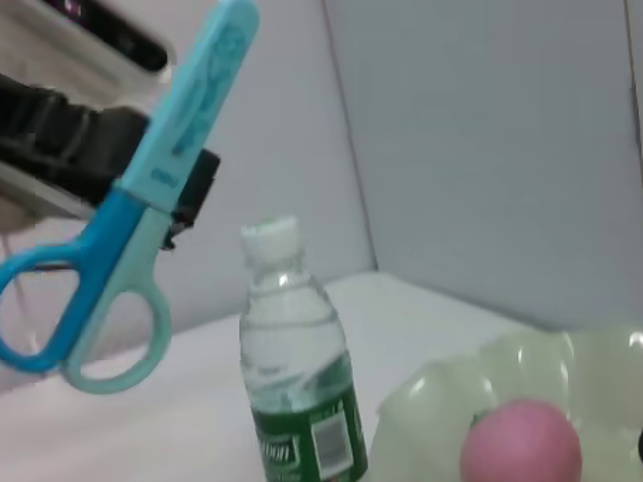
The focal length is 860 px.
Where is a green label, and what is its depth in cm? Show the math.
Pixel: (315, 450)
Edge pixels: (263, 456), (361, 437)
Span in the image = √((361 - 263)² + (456 - 437)²) = 100 px
Actual span ≈ 5.5 cm
Distance from the camera = focal length × actual span / span in the image = 860 × 5.5 / 100 = 47.3 cm
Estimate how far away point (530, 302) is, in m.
0.730
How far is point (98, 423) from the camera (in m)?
0.681
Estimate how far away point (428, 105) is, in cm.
78.4
